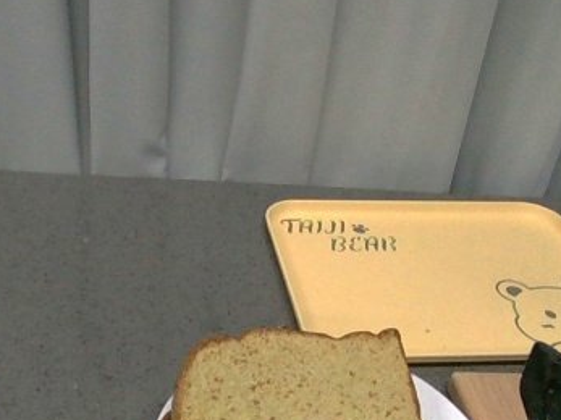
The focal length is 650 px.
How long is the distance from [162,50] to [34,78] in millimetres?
134

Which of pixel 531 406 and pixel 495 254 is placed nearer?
pixel 531 406

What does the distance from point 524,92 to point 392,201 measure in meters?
0.176

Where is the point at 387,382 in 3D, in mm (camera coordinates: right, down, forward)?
(61, 100, 382)

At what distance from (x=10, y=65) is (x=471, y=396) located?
0.514m

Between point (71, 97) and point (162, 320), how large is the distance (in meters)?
0.278

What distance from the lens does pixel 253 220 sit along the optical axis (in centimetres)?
66.9

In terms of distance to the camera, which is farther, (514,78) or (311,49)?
(514,78)

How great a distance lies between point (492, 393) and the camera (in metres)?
0.470

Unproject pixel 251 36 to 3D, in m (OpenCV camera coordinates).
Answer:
(-0.030, -0.167, 0.635)

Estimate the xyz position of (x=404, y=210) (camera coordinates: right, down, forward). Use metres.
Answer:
(0.131, 0.002, 0.717)

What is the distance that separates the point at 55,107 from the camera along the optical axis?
2.148 ft

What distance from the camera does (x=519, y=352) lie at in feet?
1.705

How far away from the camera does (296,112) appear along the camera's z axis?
692 mm

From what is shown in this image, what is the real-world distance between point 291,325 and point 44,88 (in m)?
0.351

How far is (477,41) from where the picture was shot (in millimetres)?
677

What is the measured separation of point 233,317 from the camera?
1.723 ft

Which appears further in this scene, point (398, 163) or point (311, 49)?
point (398, 163)

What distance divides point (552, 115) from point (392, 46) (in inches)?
7.70

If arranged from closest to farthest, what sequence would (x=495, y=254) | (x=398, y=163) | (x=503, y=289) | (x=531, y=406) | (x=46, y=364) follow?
(x=531, y=406) < (x=46, y=364) < (x=503, y=289) < (x=495, y=254) < (x=398, y=163)

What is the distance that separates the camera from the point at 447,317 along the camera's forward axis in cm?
56.6

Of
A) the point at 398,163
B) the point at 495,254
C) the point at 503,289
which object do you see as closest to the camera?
the point at 503,289

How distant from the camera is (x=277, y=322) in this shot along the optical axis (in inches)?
20.77
